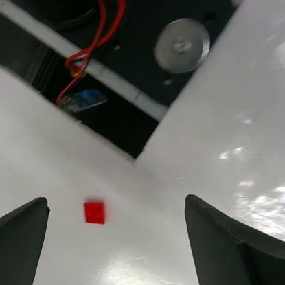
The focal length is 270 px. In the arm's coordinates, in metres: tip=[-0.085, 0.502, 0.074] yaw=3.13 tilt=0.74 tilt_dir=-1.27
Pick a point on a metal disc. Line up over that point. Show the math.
Metal disc: at (181, 44)
Spot straight below the gripper: (136, 182)
Gap right in the image ~ 0.030 m
Gap up in the image ~ 0.087 m
Image right, in the arm's axes = (cos(yaw), sin(yaw)) = (cos(3.13), sin(3.13)) = (-1.000, 0.012)
Image up, in the arm's axes = (-sin(yaw), cos(yaw)) = (-0.012, -1.000)
Move = gap right * image right + gap up * image up = 0.030 * (-1.000, 0.012) + 0.087 * (-0.012, -1.000) = (-0.031, -0.087) m
Goal = tip + move = (-0.085, 0.502) + (-0.031, -0.087) = (-0.116, 0.415) m
Distance to move = sqrt((-0.031)**2 + (-0.087)**2) = 0.092 m
Lined up before the move (within 0.02 m)? 0.092 >= 0.02, so no
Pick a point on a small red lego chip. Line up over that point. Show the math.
Small red lego chip: at (94, 212)
Spot straight below the gripper: (136, 182)
Gap right in the image ~ -0.033 m
Gap up in the image ~ -0.026 m
Image right, in the arm's axes = (cos(yaw), sin(yaw)) = (cos(3.13), sin(3.13)) = (-1.000, 0.012)
Image up, in the arm's axes = (-sin(yaw), cos(yaw)) = (-0.012, -1.000)
Move = gap right * image right + gap up * image up = -0.033 * (-1.000, 0.012) + (-0.026) * (-0.012, -1.000) = (0.033, 0.026) m
Goal = tip + move = (-0.085, 0.502) + (0.033, 0.026) = (-0.052, 0.528) m
Distance to move = sqrt(0.033**2 + 0.026**2) = 0.042 m
Lined up before the move (within 0.02 m)? 0.042 >= 0.02, so no
